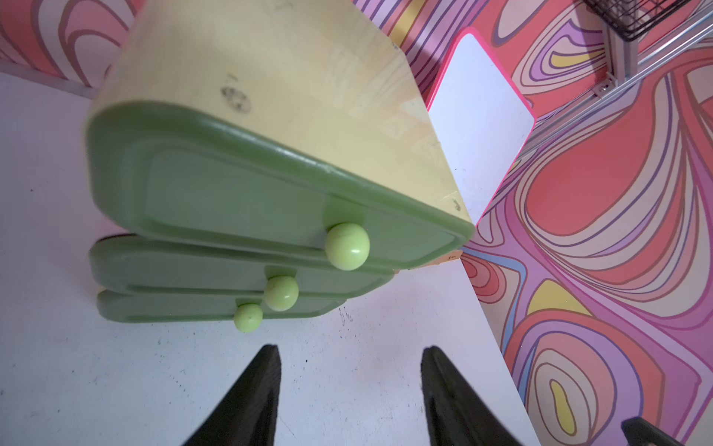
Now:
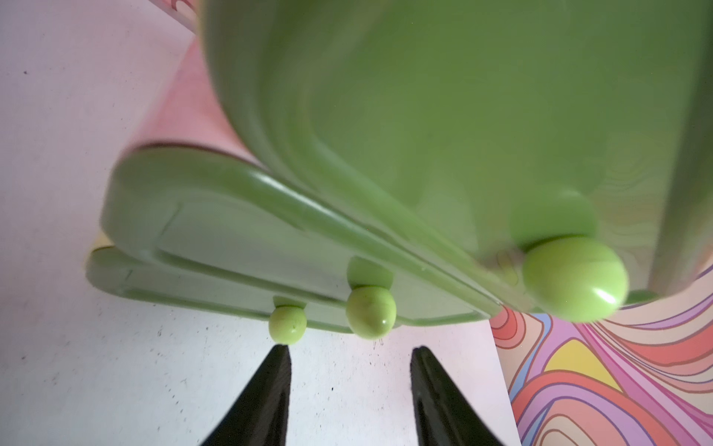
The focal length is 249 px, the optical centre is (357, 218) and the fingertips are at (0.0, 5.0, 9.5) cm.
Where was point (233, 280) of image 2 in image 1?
[198, 293]
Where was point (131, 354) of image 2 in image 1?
[142, 359]
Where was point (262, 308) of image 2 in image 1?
[230, 310]
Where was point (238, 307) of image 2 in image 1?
[212, 313]
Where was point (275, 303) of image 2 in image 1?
[237, 304]
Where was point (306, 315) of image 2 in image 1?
[262, 308]
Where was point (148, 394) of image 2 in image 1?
[158, 382]
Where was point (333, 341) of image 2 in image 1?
[303, 325]
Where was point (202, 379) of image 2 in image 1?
[197, 367]
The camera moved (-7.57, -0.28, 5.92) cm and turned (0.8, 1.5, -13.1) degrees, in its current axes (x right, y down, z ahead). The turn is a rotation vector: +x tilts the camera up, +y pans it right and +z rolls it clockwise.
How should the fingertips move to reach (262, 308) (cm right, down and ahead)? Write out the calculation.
Match in image 1: (230, 310)
Lens distortion: small
With the camera's turn undone = (230, 310) rotated by (-0.8, -1.5, 13.1) degrees = (203, 283)
Shift in x = 203 - 262 = -59 px
Pixels from centre = 203 - 357 = -154 px
Depth = (focal length * move right - pixels from centre * move ahead) / shift = (249 * (-7.57) - (-154) * 5.92) / (-59) = (-1884.93 - (-911.68)) / (-59) = -973.25 / (-59) = 16.5 cm
Right of the camera ≈ -6.3 cm
Down from the camera ≈ 5.5 cm
From the fingertips = (right, down, depth) - fingertips = (-6.3, 5.5, 16.5) - (0.0, 5.0, 9.5) = (-6.3, 0.5, 7.0) cm
Between the fingers? no
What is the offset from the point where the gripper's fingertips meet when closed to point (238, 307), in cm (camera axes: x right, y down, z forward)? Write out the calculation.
Match in image 1: (212, 313)
Lens distortion: small
With the camera's turn undone = (212, 313) rotated by (-0.8, -1.5, 13.1) degrees = (184, 282)
Shift in x = 184 - 238 = -54 px
Pixels from centre = 184 - 357 = -173 px
Depth = (focal length * move right - pixels from centre * move ahead) / shift = (249 * (-7.57) - (-173) * 5.92) / (-54) = (-1884.93 - (-1024.16)) / (-54) = -860.77 / (-54) = 15.9 cm
Right of the camera ≈ -7.6 cm
Down from the camera ≈ 5.3 cm
From the fingertips = (right, down, depth) - fingertips = (-7.6, 5.3, 15.9) - (0.0, 5.0, 9.5) = (-7.6, 0.3, 6.4) cm
Between the fingers? no
